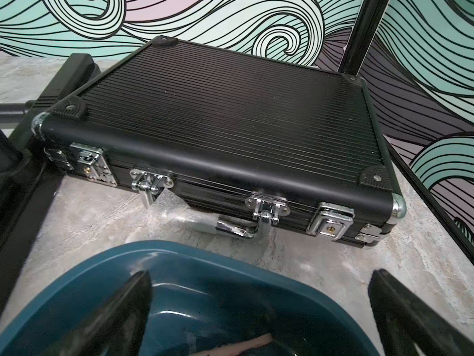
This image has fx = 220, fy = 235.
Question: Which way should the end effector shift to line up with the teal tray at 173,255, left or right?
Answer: left

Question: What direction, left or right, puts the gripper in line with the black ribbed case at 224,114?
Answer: left

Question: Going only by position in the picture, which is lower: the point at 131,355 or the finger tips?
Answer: the point at 131,355

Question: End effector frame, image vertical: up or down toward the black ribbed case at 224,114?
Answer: up

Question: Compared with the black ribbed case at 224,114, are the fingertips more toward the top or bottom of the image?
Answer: bottom

